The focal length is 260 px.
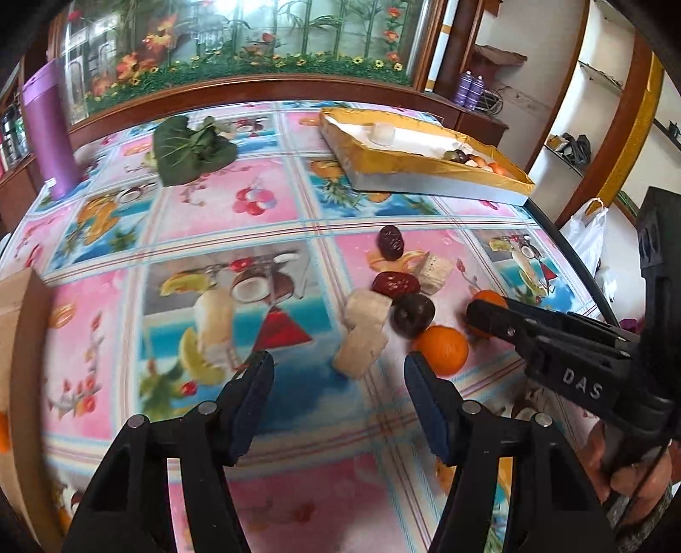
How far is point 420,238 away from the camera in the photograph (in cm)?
22.0

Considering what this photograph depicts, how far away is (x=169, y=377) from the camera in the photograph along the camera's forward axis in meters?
0.118

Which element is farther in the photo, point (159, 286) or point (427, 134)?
point (427, 134)

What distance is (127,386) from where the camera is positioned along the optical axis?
10.7cm

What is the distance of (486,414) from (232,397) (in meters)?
0.087

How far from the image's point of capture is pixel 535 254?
0.813 ft

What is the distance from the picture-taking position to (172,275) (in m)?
0.158

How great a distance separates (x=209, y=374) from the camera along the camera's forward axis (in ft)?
0.410

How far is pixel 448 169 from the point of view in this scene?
23.6 cm

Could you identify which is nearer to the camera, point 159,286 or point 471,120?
point 159,286

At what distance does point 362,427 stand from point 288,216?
0.550ft

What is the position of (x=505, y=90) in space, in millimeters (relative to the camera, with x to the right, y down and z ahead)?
(1008, -1190, 1008)

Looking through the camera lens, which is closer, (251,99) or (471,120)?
(251,99)

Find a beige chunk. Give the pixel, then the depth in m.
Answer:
[361, 350], 0.124 m

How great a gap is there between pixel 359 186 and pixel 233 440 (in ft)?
0.768

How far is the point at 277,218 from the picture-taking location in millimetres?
207

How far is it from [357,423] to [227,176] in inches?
9.98

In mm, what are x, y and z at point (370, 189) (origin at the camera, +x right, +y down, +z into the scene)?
(31, -97, 246)
